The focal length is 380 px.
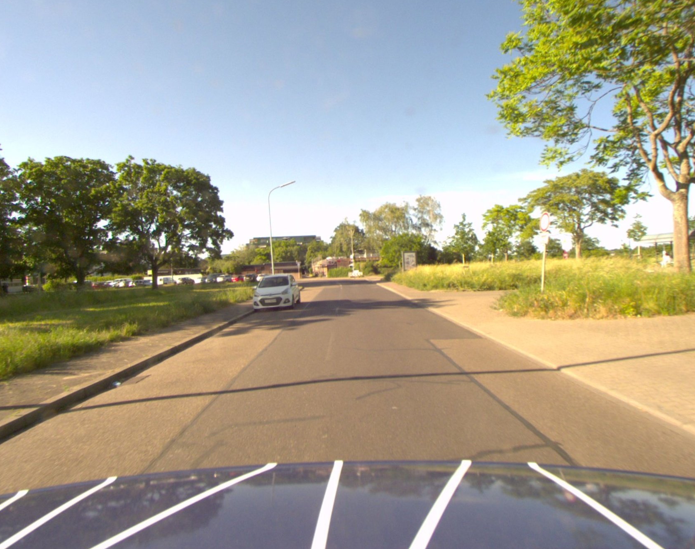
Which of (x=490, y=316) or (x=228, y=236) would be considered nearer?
(x=490, y=316)

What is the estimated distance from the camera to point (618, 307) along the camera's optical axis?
9.42 meters

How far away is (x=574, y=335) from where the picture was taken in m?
8.40

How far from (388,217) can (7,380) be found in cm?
5880

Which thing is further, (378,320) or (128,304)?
(128,304)

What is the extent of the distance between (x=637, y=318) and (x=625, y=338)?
175 centimetres

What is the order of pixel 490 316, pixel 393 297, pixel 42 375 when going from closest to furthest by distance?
pixel 42 375 < pixel 490 316 < pixel 393 297

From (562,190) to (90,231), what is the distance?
2155 inches

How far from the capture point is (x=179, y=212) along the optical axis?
42.1m

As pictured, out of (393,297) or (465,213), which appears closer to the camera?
(393,297)

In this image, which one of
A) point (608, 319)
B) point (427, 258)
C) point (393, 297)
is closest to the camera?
point (608, 319)

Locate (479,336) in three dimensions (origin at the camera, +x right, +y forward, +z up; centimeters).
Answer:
(315, 914, -149)

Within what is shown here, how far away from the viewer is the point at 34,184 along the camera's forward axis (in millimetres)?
37873

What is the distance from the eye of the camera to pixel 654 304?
9.14 m

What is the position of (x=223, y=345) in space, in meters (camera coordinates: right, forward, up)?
(-3.07, 9.24, -1.74)

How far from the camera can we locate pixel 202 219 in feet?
120

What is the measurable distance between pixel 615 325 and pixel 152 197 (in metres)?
38.8

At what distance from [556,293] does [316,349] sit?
6.47 meters

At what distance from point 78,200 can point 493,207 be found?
55878 millimetres

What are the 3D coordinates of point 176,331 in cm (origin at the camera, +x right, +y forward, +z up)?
(-519, 1133, -172)

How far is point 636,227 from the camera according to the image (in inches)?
1528

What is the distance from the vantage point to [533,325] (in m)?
9.66

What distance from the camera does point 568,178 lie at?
156ft
